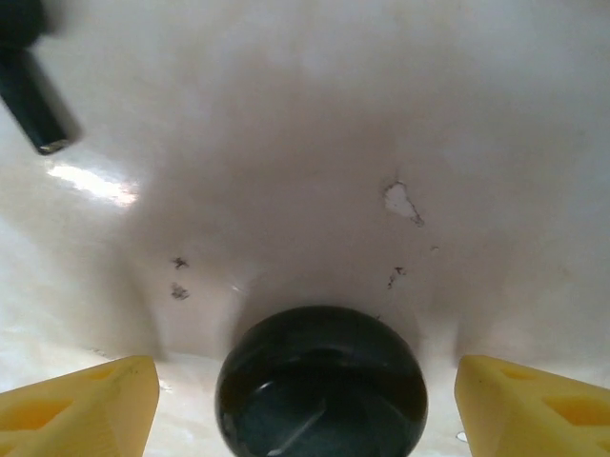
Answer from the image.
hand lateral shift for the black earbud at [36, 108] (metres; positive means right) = -0.051
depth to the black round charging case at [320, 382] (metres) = 0.077
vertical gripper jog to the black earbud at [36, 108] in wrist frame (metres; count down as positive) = -0.063
